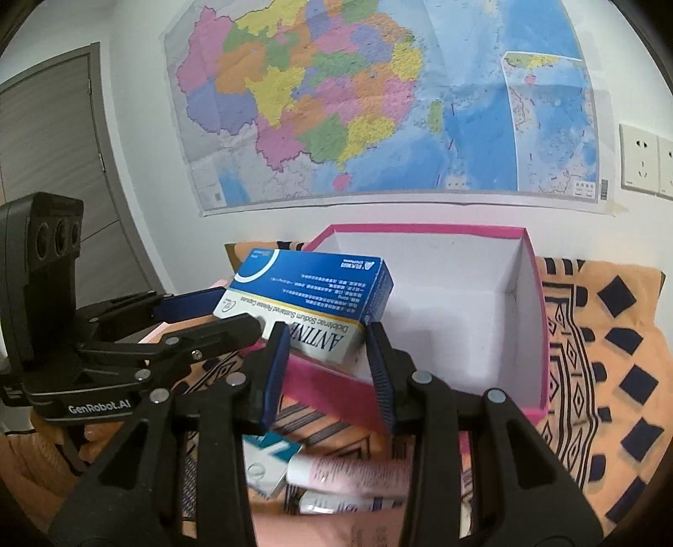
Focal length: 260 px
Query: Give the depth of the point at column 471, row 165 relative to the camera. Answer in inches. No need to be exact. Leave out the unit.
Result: 11
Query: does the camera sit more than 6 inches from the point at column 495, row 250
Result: Yep.
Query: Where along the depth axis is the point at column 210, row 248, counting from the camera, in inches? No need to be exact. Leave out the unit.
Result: 31
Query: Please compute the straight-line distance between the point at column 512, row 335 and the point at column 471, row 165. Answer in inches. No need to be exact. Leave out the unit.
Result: 9
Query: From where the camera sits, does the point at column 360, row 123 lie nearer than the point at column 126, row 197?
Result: Yep.
